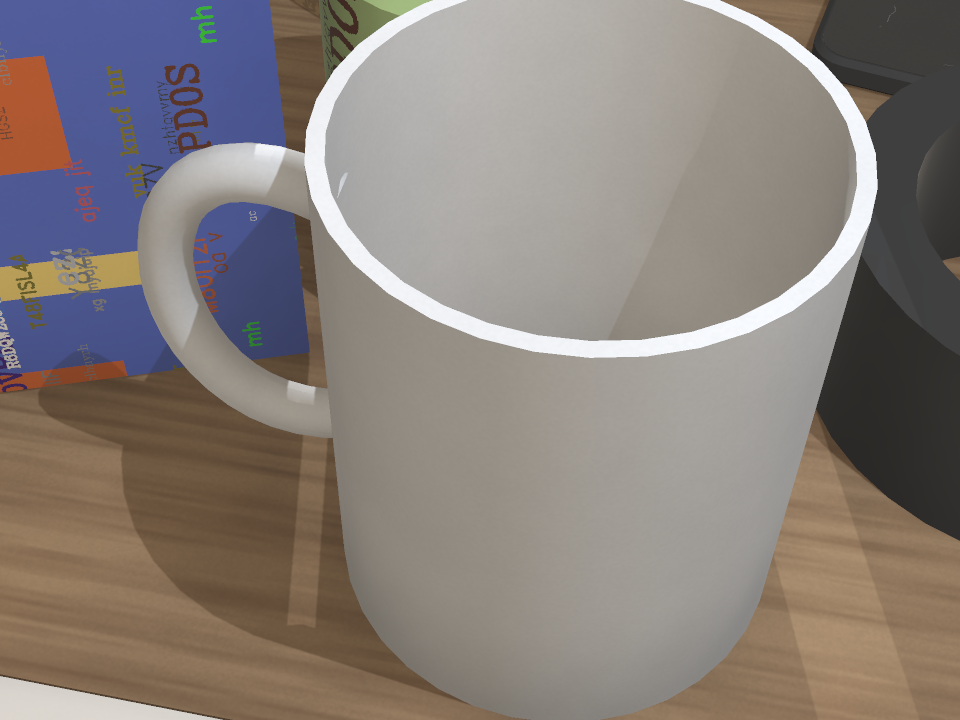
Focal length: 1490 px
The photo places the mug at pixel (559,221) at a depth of 29.4 centimetres.
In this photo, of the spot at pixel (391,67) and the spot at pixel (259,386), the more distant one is the spot at pixel (259,386).
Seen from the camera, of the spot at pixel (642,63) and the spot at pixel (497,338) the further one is the spot at pixel (642,63).
